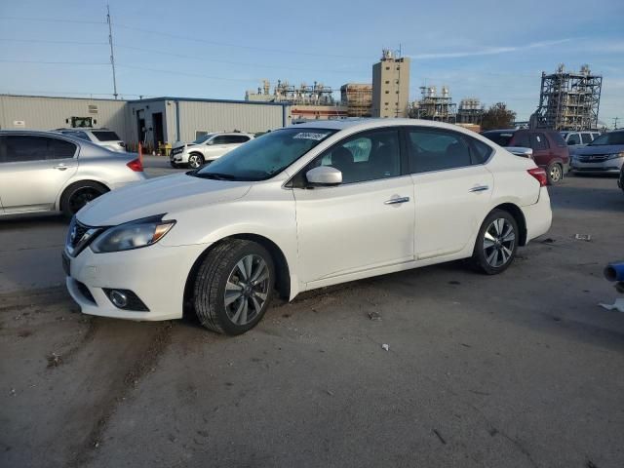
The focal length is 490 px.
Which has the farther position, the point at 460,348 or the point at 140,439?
the point at 460,348

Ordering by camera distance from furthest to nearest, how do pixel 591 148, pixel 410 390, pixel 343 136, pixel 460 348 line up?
pixel 591 148, pixel 343 136, pixel 460 348, pixel 410 390

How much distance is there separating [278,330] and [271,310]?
42 cm

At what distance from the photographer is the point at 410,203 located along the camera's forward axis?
177 inches

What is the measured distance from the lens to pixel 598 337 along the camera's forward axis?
3850 millimetres

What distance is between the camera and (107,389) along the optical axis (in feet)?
10.0

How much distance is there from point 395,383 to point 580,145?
2218 cm

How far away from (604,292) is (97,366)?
15.2 feet

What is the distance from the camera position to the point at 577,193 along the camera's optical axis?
13203mm

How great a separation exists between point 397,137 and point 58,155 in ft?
19.2

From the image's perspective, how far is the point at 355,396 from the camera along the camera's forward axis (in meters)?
2.98

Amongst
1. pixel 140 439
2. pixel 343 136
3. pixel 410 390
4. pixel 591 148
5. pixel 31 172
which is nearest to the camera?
pixel 140 439

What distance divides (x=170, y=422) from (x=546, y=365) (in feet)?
8.17

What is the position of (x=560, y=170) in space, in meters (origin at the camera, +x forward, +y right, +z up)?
(15.09, 7.59, 1.95)

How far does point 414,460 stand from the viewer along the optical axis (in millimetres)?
2412

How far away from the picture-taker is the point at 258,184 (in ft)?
12.7

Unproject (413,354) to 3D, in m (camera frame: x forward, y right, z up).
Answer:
(3.54, 0.73, -0.86)

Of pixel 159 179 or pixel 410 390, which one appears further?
pixel 159 179

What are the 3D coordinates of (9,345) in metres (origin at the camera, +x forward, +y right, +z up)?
(3.63, -2.23, -0.82)

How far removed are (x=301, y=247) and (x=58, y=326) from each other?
2.07 m

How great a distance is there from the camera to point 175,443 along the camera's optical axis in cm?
255

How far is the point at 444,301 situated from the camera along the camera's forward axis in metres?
4.60

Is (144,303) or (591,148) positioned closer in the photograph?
(144,303)
